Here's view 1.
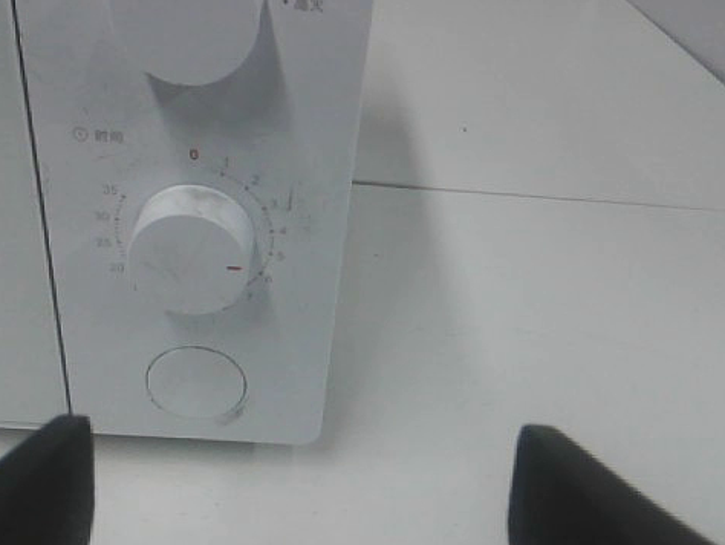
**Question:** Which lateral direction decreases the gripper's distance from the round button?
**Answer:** left

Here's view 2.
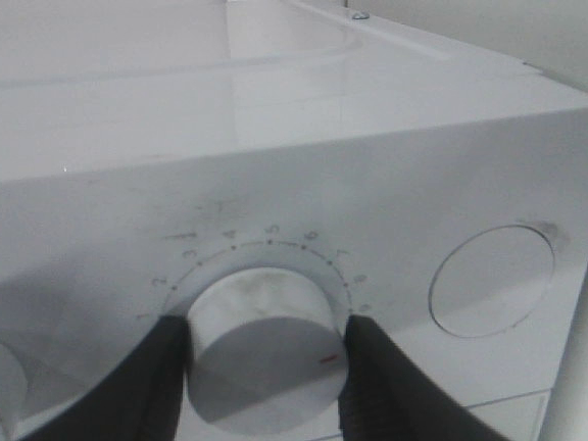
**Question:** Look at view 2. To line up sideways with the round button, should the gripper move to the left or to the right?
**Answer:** right

